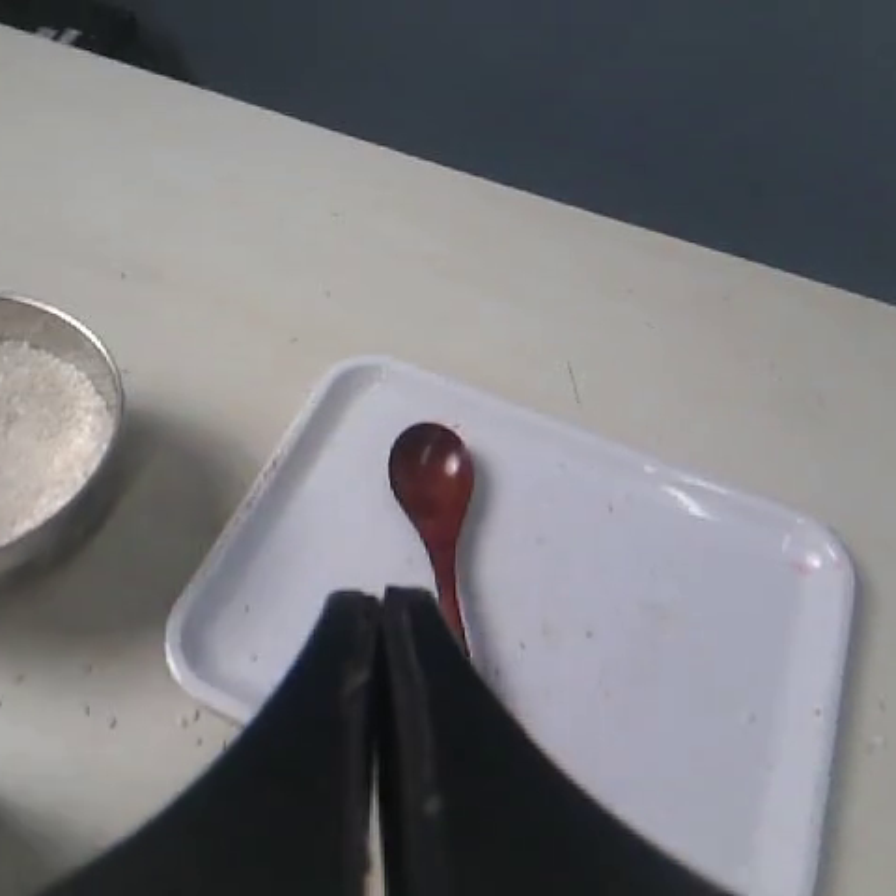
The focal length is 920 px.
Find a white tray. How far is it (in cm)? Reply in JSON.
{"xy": [658, 615], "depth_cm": 39.7}
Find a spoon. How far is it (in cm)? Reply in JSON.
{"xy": [430, 456], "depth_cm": 42.6}
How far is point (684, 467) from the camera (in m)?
0.445
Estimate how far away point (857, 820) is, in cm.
35.3
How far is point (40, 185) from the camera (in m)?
0.538
